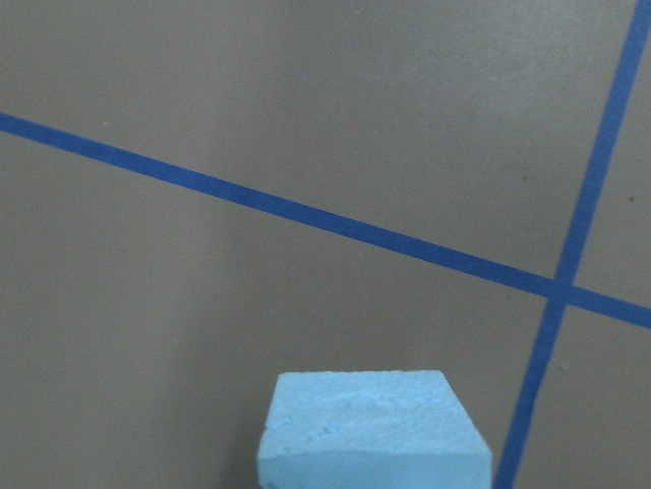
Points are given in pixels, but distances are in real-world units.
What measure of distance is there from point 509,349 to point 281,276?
0.418 feet

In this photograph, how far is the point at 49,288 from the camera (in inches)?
10.49

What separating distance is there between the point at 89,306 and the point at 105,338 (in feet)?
0.07

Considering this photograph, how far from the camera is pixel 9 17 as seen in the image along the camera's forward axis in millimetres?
267

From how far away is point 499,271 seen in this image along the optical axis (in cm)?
24.7

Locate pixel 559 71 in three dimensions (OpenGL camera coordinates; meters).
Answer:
(0.122, 0.089, -0.244)

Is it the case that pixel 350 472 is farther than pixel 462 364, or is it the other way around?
pixel 462 364

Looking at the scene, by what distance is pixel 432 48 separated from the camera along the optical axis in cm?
24.9

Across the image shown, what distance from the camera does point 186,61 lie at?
0.26 meters

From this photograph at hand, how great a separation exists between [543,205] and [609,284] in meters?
0.05

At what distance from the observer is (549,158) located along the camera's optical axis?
0.24 metres

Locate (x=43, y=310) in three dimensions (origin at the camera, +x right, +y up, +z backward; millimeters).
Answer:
(-161, -38, -267)

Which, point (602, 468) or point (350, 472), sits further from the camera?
point (602, 468)

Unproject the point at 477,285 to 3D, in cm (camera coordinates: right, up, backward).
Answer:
(8.0, -2.3, -24.9)

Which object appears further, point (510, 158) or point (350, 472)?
point (510, 158)

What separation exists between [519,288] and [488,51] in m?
0.13

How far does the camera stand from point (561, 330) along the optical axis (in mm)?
246

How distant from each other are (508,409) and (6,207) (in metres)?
0.30

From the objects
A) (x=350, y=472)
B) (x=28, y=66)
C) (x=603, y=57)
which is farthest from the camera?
(x=28, y=66)

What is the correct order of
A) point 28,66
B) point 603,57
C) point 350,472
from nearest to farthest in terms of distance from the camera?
point 350,472 < point 603,57 < point 28,66

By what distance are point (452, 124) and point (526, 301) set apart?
101mm

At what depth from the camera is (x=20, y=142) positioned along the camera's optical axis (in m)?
0.27

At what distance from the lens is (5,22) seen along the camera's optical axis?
268 millimetres
